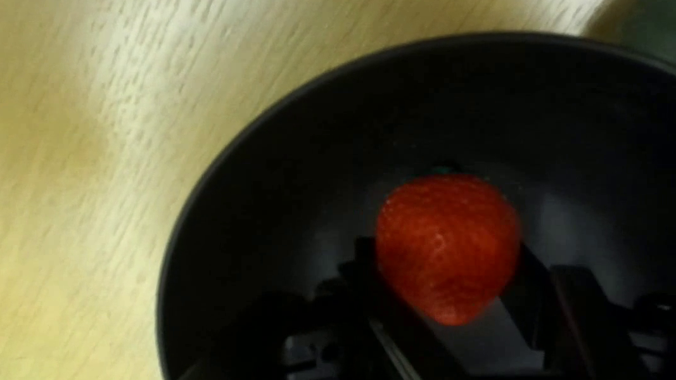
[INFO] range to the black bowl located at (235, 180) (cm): 12
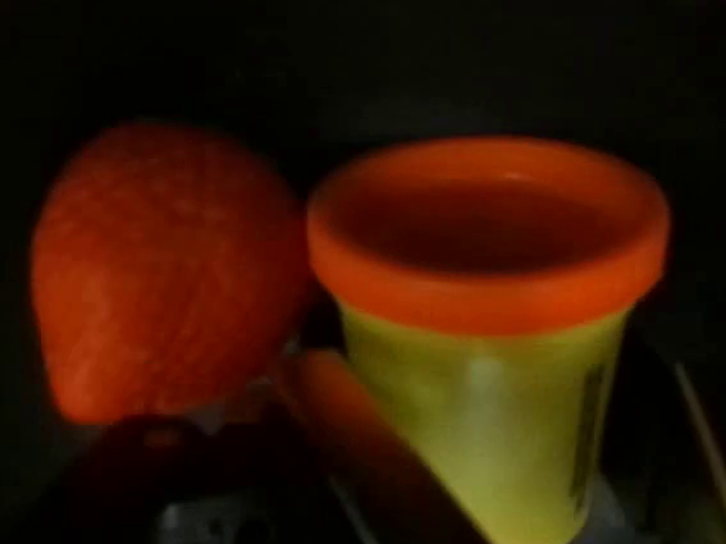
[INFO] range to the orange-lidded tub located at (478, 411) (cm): 13
